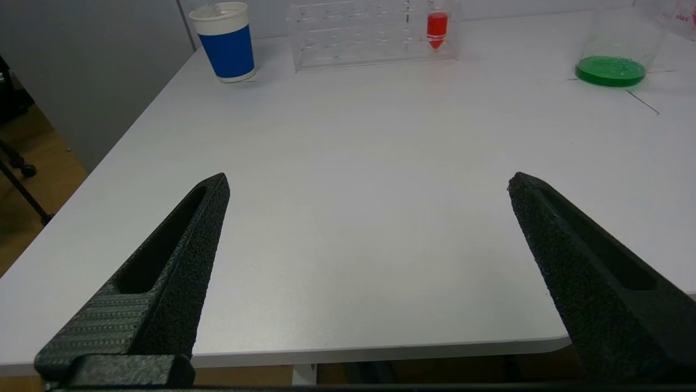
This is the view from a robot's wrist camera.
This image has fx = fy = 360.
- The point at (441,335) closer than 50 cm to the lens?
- yes
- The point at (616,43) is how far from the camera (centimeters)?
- 42.8 cm
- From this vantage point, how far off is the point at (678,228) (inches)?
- 10.4 in
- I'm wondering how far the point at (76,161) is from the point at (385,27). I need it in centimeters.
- 211.4 cm
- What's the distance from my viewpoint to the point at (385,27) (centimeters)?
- 59.2 cm
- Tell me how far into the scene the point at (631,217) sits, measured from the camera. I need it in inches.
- 10.9 in
